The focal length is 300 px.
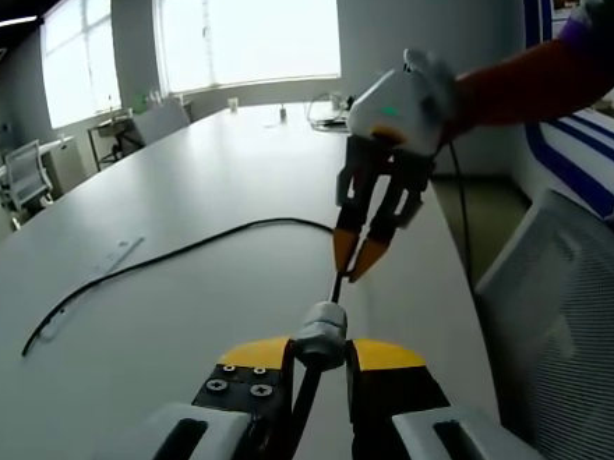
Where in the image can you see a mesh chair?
(593,346)

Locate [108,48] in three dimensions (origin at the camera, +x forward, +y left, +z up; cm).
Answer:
(253.7, 252.8, 218.8)

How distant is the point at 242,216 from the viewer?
1.887 feet

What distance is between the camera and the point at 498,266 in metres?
0.311

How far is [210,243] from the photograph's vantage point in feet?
1.652

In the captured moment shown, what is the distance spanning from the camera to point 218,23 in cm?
214.8

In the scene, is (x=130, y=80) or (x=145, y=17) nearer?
(x=145, y=17)

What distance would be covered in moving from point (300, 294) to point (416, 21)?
7.428ft

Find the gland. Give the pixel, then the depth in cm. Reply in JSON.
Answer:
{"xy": [321, 328], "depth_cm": 12.0}

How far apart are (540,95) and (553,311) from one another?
0.229m

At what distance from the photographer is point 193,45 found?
2.319 m

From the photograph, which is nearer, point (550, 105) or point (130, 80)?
point (550, 105)

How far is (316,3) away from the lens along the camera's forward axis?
1.881 metres

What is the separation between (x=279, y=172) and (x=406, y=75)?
603 millimetres

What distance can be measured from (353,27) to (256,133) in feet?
4.701

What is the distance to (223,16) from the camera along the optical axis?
2.103 metres

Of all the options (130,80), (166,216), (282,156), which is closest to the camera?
(166,216)

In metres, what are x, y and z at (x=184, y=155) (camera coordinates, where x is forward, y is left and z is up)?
(1.021, 0.462, 0.273)

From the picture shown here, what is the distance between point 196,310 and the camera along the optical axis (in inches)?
14.45
